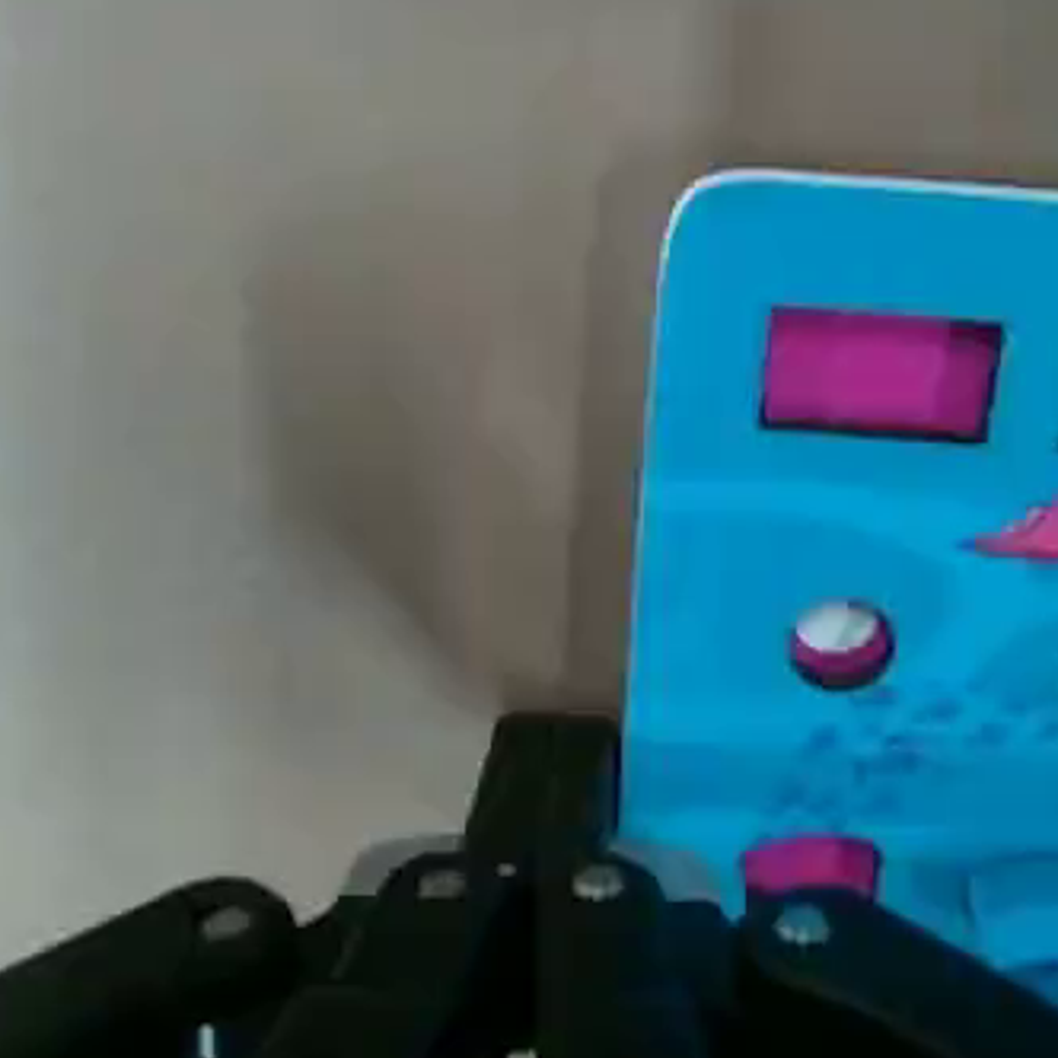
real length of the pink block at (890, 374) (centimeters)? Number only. 2.4
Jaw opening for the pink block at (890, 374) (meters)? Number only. 0.012
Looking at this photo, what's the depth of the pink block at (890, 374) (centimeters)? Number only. 12.8
